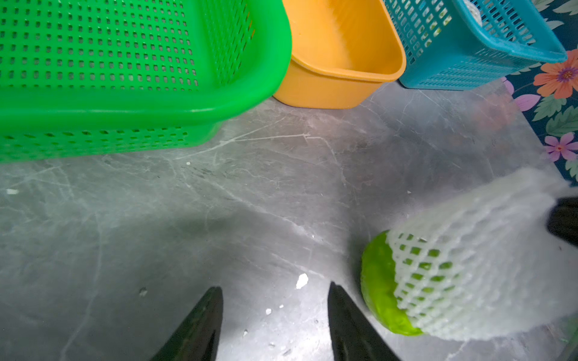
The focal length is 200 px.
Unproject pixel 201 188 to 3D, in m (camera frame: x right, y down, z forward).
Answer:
(-0.065, 0.005, 0.169)

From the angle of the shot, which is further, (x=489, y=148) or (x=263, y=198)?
(x=489, y=148)

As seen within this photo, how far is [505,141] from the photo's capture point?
0.39 metres

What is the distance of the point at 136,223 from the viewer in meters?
0.15

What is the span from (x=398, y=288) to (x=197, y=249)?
0.15 meters

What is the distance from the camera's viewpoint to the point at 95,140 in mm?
125

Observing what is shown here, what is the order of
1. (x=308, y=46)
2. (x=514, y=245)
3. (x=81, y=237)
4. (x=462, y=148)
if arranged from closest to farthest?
(x=514, y=245) < (x=81, y=237) < (x=308, y=46) < (x=462, y=148)

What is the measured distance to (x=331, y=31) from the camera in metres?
0.30

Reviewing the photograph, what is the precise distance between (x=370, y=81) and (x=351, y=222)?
0.13 meters

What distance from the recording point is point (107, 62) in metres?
0.17

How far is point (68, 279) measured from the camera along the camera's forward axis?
0.12 m

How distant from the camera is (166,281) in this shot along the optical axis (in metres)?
0.14

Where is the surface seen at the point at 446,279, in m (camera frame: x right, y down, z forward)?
(0.099, 0.054, 0.119)

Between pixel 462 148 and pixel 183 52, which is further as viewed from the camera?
pixel 462 148

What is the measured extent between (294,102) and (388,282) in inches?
6.94

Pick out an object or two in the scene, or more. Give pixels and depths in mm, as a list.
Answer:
- table (219, 203): 169 mm
- custard apple (377, 281): 154 mm

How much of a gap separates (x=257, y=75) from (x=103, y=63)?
0.526ft

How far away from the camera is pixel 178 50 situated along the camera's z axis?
7.88 inches
